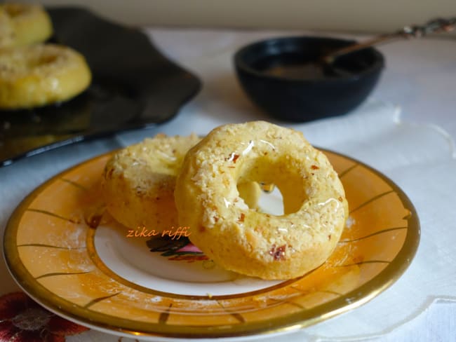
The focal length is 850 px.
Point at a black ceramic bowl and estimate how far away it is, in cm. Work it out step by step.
Position in the image: (306, 77)
Endpoints: (237, 74), (377, 78)
Size in the image = √((377 − 237)² + (78 − 74)²) = 140 px
Actual size ≈ 9.5 cm
Distance from the camera = focal length × actual size / size in the image = 850 × 9.5 / 140 = 57.7 cm
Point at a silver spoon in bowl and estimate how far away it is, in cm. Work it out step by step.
Position in the image: (393, 36)
Endpoints: (320, 59), (455, 19)
Size in the image = √((455 − 320)² + (59 − 19)²) = 141 px
Actual size ≈ 9.8 cm
Distance from the camera = focal length × actual size / size in the image = 850 × 9.8 / 141 = 59.1 cm
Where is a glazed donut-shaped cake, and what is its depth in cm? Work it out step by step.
Position in the image: (252, 226)
Endpoints: (184, 160), (337, 240)
Size in the image = √((337 − 184)² + (240 − 160)²) = 173 px
Actual size ≈ 8.2 cm
Distance from the camera = focal length × actual size / size in the image = 850 × 8.2 / 173 = 40.3 cm
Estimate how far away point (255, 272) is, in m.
0.392
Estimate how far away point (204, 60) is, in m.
0.715
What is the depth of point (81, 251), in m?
0.424
